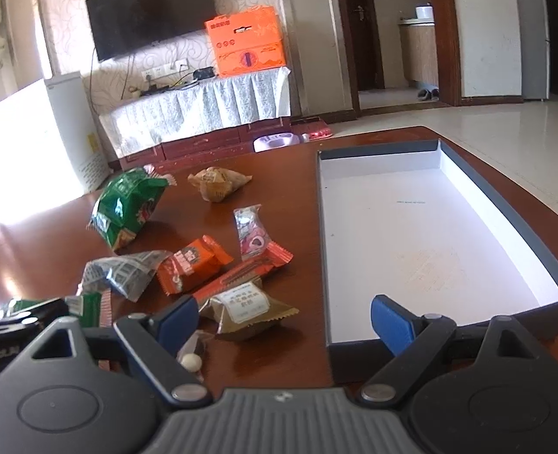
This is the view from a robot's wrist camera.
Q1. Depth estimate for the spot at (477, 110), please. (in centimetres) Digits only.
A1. 223.7

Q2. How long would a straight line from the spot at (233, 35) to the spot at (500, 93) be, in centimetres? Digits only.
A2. 246.9

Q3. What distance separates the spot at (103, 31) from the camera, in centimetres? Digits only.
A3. 172.9

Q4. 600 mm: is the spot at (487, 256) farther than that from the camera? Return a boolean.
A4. false

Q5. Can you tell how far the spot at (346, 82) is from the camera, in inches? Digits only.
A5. 86.6

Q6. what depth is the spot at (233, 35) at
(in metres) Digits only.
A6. 1.609

